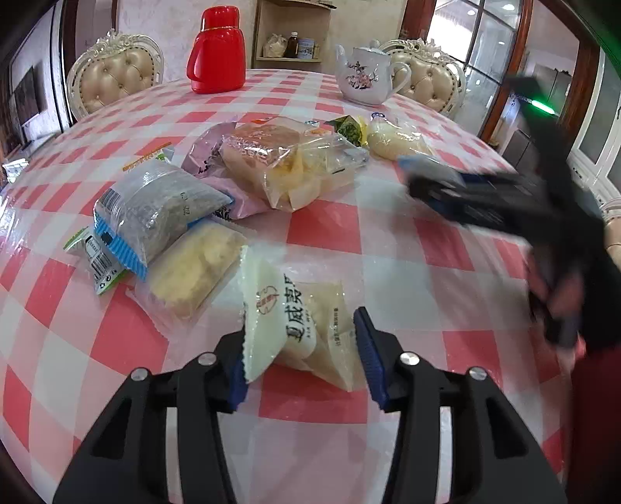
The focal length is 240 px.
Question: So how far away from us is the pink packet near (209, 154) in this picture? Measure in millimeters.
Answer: 199mm

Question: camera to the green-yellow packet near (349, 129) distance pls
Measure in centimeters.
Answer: 25.9cm

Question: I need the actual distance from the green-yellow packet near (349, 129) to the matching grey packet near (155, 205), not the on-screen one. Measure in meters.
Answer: 0.235m

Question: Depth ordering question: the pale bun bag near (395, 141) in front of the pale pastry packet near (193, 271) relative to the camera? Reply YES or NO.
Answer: NO

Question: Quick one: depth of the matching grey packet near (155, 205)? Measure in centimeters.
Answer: 11.2cm

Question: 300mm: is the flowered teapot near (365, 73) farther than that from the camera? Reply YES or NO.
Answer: YES

